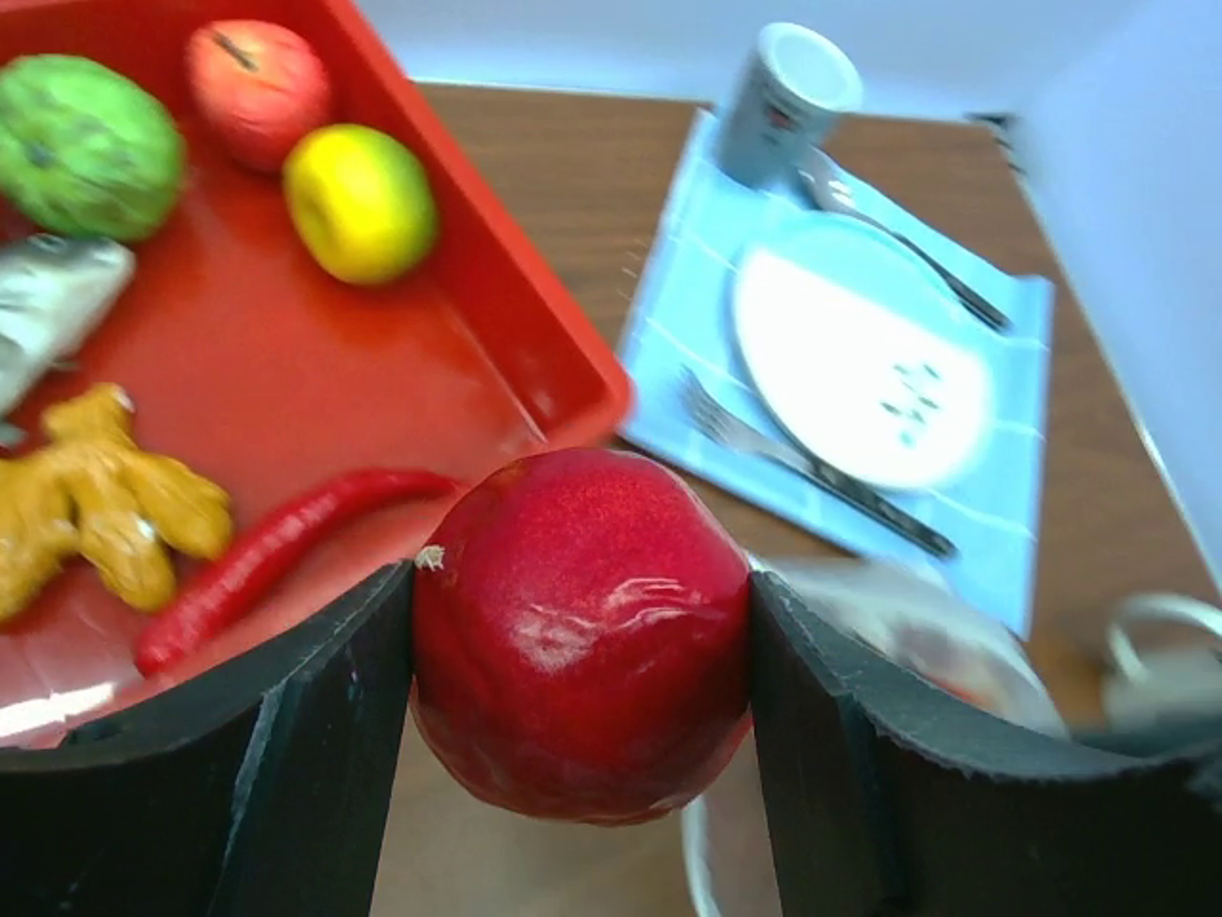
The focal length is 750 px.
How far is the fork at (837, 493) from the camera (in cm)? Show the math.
Real size ~ 19.5 cm
Edge pixels: (682, 392), (935, 557)
Size in pixels = sqrt((935 - 682)**2 + (557 - 392)**2) = 302 px
Distance from the camera = focal length * real size / size in pixels = 750 * 19.5 / 302 = 48.4 cm
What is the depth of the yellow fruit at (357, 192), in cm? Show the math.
Real size ~ 7.4 cm
Edge pixels: (335, 125), (387, 281)
Size in pixels = sqrt((387 - 335)**2 + (281 - 125)**2) = 164 px
Distance from the camera = focal length * real size / size in pixels = 750 * 7.4 / 164 = 33.8 cm
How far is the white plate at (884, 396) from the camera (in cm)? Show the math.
Real size ~ 20.7 cm
Edge pixels: (754, 246), (969, 461)
Size in pixels = sqrt((969 - 754)**2 + (461 - 246)**2) = 304 px
Distance from the camera = focal length * real size / size in pixels = 750 * 20.7 / 304 = 51.1 cm
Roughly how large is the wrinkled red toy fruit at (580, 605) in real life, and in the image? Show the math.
Real size ~ 6.5 cm
Edge pixels: (580, 449), (580, 820)
Size in pixels = 820 - 449 = 371 px
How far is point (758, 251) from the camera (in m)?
0.503
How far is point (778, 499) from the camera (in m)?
0.443
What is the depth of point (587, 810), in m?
0.122
